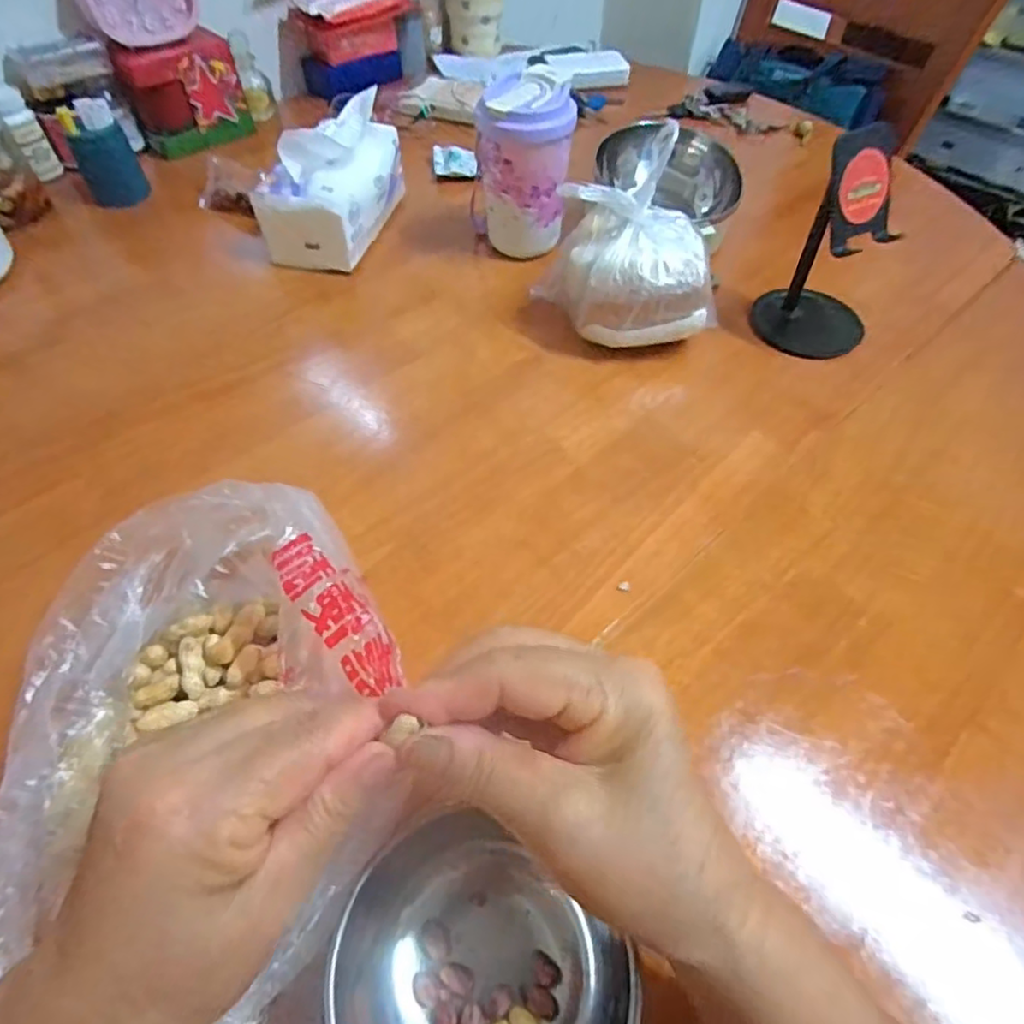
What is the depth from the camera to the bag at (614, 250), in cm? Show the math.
Edges: (668, 119), (668, 344)
Actual size across the view ≈ 18.4 cm
Apparent size = 344 - 119 = 225 px
Focal length ≈ 620 px
Depth = focal length × actual size / apparent size = 620 × 18.4 / 225 = 50.7 cm
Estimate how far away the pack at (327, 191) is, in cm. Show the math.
Edges: (351, 97), (350, 273)
Actual size across the view ≈ 17.7 cm
Apparent size = √((351 - 350)² + (273 - 97)²) = 176 px
Depth = focal length × actual size / apparent size = 620 × 17.7 / 176 = 62.4 cm
